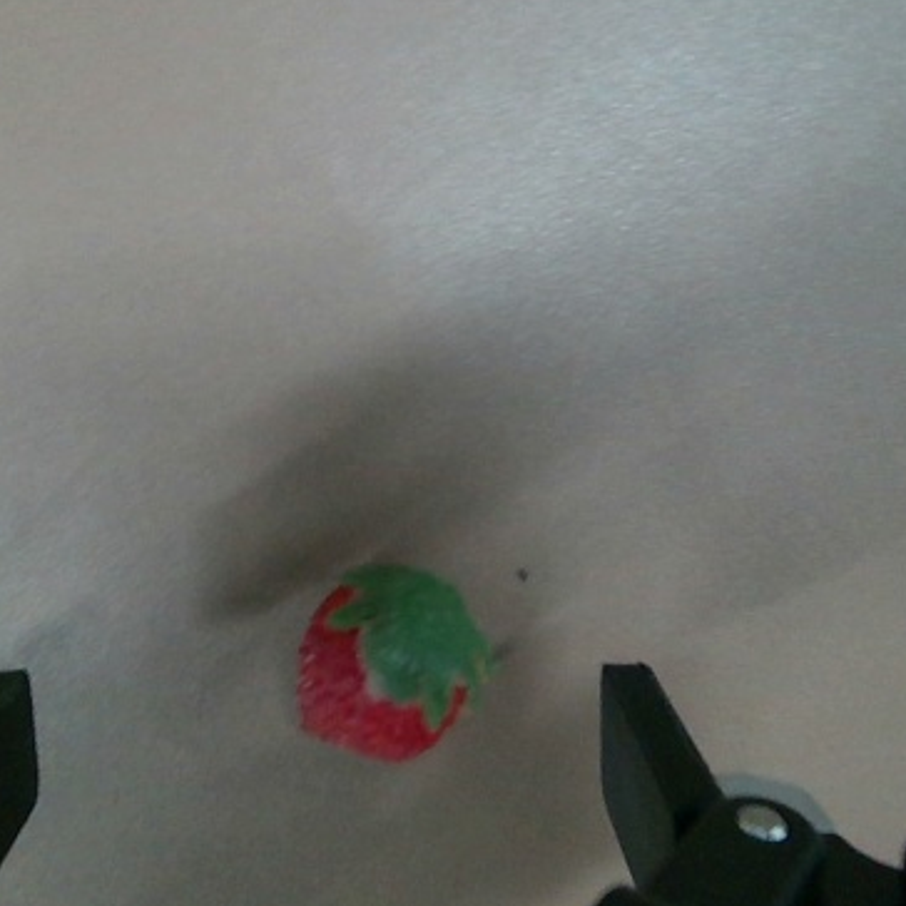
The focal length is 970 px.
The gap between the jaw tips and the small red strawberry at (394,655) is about 1.5cm.
